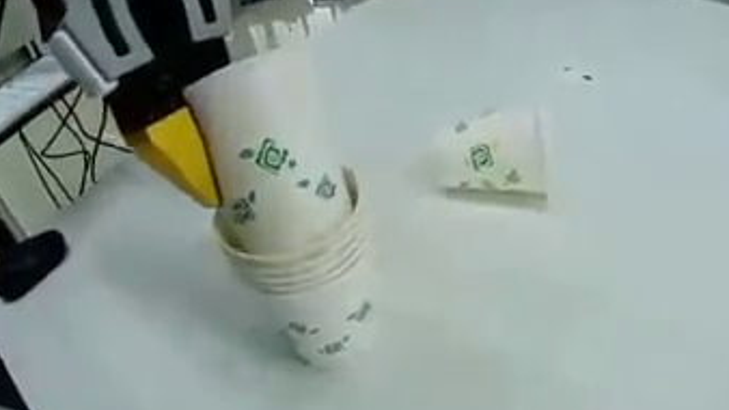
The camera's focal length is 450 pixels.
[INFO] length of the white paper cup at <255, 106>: 3.2 in.
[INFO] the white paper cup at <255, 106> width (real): 1.9 in.
